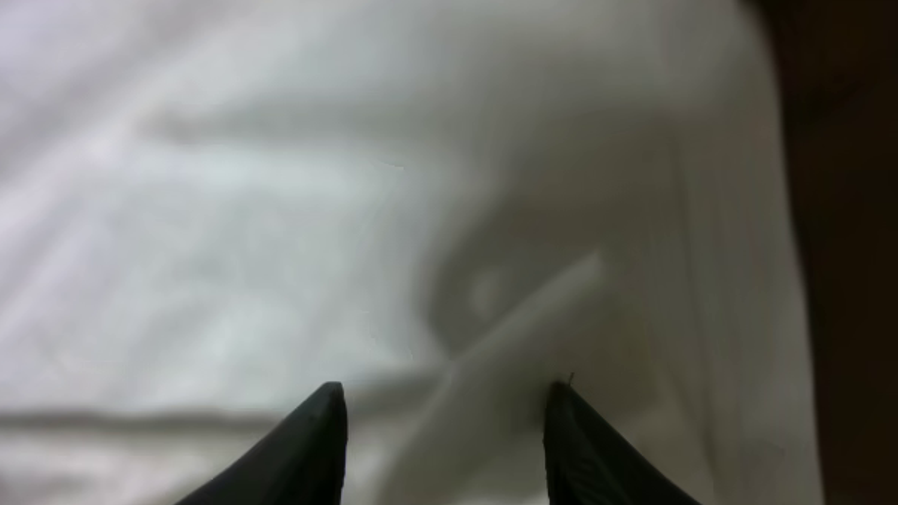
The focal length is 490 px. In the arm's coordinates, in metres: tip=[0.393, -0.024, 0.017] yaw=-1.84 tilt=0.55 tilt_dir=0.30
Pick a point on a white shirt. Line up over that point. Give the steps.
White shirt: pixel (346, 203)
Spot straight below the gripper: (482, 386)
Gap right in the image ≈ -0.039 m
Gap up in the image ≈ 0.047 m
Image right, in the arm's axes = (cos(yaw), sin(yaw)) = (cos(-1.84), sin(-1.84)) = (-0.266, -0.964)
Image up, in the arm's axes = (-sin(yaw), cos(yaw)) = (0.964, -0.266)
Move = gap right * image right + gap up * image up = -0.039 * (-0.266, -0.964) + 0.047 * (0.964, -0.266) = (0.056, 0.025) m
Target = tip + move = (0.393, -0.024) + (0.056, 0.025) = (0.449, 0.001) m
Distance to move = sqrt(0.056^2 + 0.025^2) = 0.061 m
Lined up before moving (within 0.02 m)? 0.061 >= 0.02, so no
